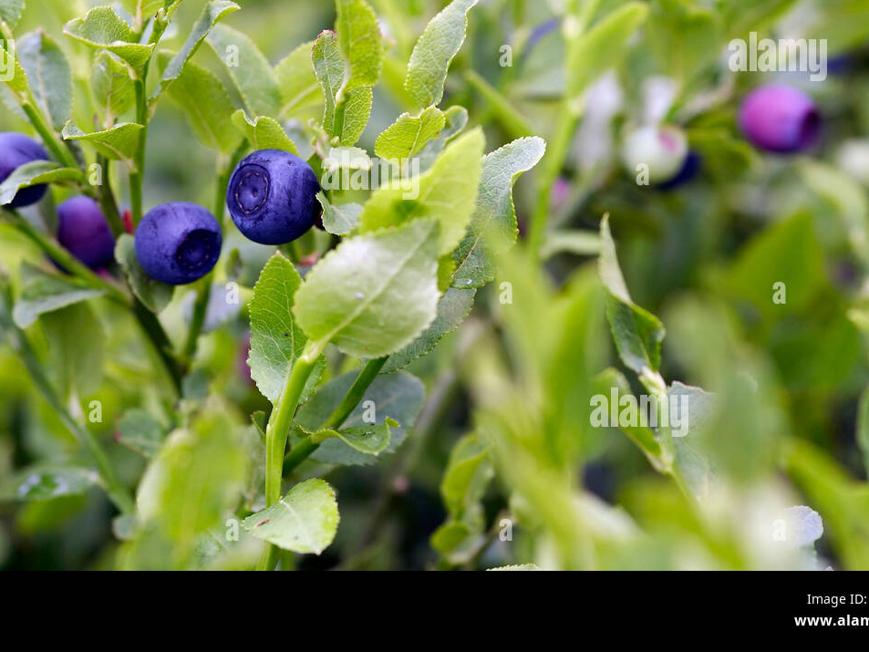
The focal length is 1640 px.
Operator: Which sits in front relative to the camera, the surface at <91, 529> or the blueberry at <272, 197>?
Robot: The blueberry at <272, 197>
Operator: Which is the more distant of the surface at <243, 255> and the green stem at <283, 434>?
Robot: The surface at <243, 255>
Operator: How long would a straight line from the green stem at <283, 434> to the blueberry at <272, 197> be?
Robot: 2.0 centimeters
